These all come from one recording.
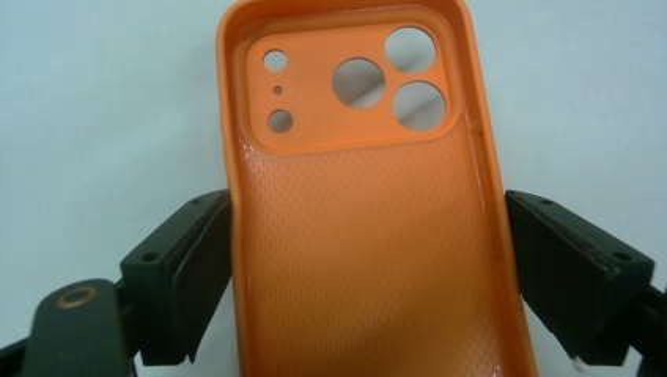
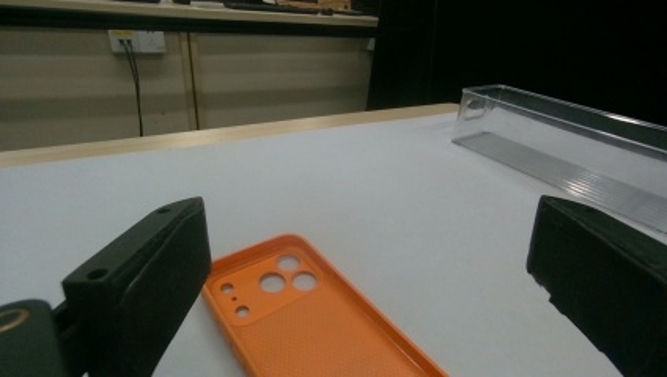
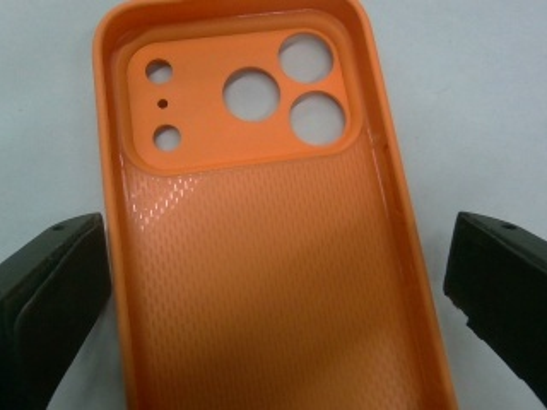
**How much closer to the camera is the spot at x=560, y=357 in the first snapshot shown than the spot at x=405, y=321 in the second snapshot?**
10.9 centimetres

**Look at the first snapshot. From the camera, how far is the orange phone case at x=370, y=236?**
Around 8.9 centimetres

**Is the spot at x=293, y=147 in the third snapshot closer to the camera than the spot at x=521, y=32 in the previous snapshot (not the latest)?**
Yep

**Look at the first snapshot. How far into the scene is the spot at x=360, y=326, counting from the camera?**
Around 8.6 centimetres

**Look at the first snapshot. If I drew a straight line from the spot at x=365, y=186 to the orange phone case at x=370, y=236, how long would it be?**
Around 1.3 centimetres

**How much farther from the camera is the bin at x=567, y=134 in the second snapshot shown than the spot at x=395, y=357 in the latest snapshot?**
27.4 centimetres

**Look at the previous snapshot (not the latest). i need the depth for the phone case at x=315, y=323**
Around 19.4 centimetres

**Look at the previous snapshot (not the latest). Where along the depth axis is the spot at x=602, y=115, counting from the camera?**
Around 39.2 centimetres

